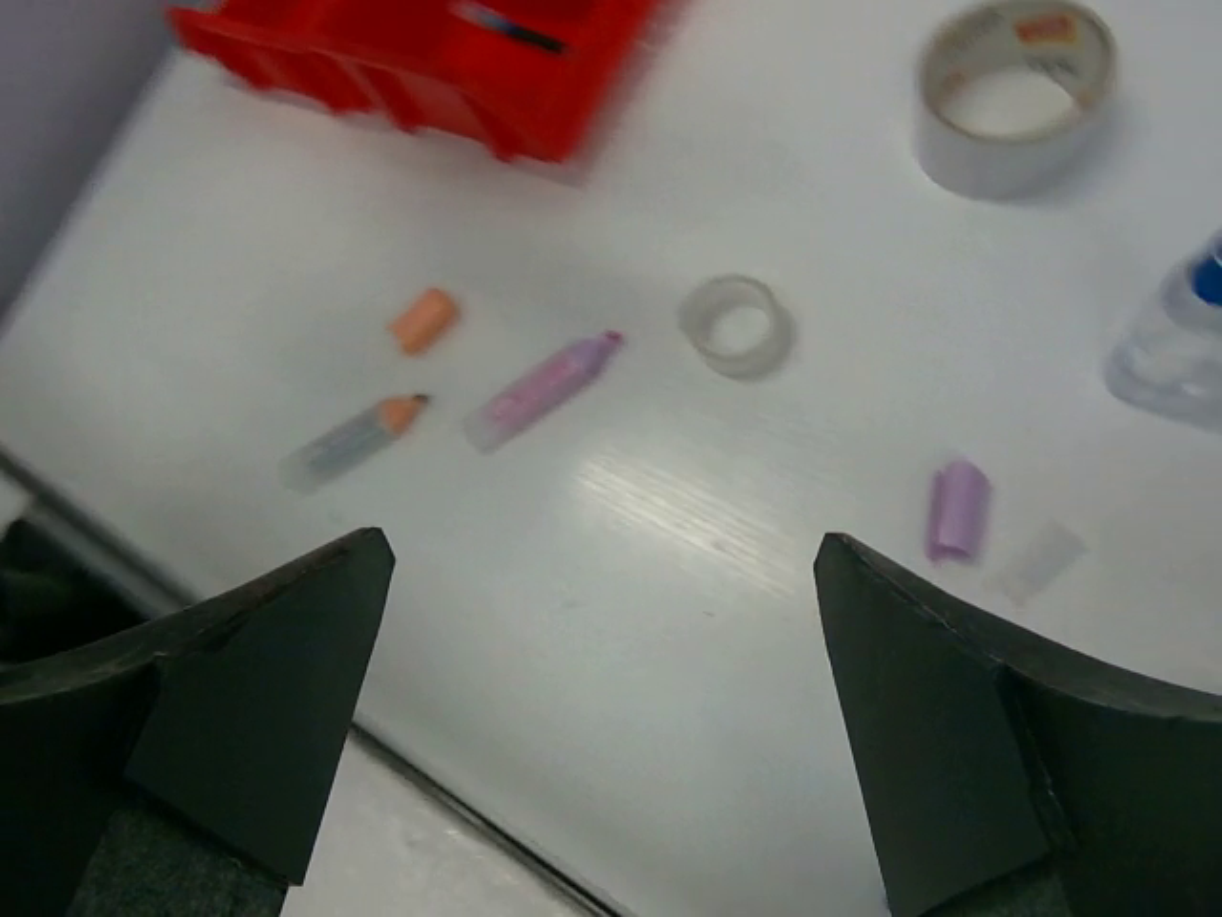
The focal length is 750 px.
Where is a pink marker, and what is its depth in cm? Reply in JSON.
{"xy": [575, 367], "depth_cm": 41.5}
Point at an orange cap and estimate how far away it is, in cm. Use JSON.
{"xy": [434, 310], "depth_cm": 45.1}
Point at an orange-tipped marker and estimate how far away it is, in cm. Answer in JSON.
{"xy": [375, 428], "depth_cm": 44.6}
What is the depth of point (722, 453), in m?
0.386
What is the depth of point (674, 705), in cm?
35.9
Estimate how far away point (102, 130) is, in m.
0.639
